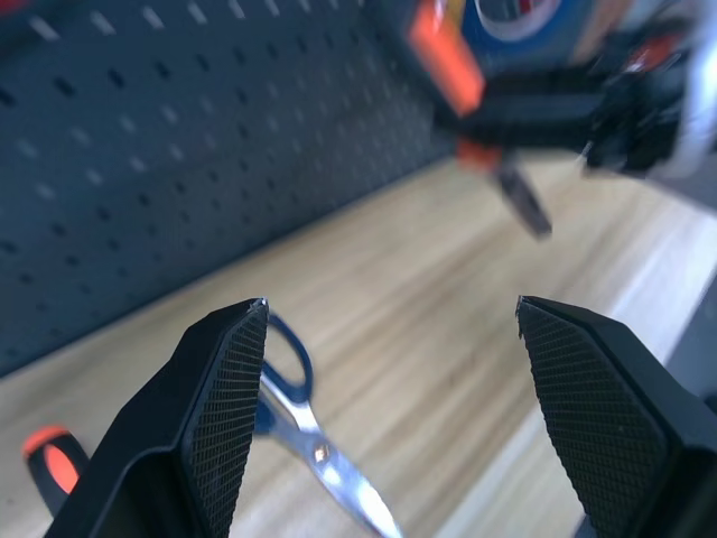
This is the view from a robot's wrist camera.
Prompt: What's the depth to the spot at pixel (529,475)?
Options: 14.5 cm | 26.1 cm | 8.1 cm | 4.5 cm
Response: 26.1 cm

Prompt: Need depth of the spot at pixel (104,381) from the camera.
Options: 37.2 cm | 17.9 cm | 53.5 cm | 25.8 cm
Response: 25.8 cm

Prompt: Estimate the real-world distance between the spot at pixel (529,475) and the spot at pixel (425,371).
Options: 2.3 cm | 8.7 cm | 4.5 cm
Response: 8.7 cm

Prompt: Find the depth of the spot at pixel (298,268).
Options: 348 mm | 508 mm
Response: 348 mm

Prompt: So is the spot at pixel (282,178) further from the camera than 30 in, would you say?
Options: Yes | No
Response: No

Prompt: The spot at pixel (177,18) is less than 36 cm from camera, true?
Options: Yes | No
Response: Yes

